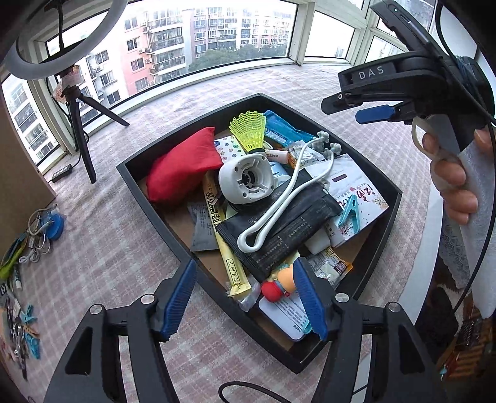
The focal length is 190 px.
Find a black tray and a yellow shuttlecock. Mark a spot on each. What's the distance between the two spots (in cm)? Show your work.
Black tray: at (155, 198), depth ≈ 22.9 cm
Yellow shuttlecock: at (250, 129), depth ≈ 27.2 cm
Difference in the image plane ≈ 16.5 cm
Depth difference = 27.2 - 22.9 = 4.3 cm
Total distance = √(difference in the image plane² + depth difference²) = √(16.5² + 4.3²) = 17.1 cm
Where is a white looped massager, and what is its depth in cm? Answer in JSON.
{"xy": [272, 207], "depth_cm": 20.3}
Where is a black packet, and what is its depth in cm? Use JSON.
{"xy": [288, 229], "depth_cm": 20.4}
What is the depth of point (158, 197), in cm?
22.8
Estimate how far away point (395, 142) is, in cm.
41.5
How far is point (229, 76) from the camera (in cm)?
49.7
